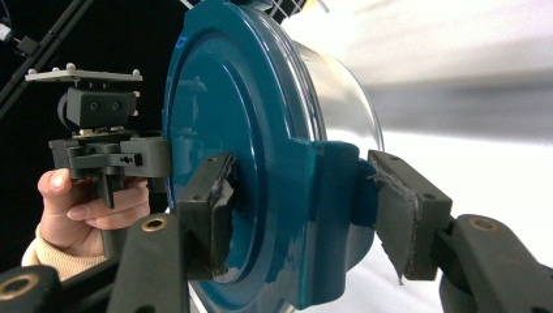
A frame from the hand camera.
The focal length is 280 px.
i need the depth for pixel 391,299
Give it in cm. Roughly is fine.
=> About 19 cm.
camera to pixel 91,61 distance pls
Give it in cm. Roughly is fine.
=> Around 93 cm.
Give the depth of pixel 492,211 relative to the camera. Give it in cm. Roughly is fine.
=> 17 cm, roughly.
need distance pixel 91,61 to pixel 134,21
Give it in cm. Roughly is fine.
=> Approximately 20 cm.
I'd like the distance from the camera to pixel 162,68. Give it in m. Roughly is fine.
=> About 1.05 m from the camera.
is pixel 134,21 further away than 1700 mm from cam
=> no
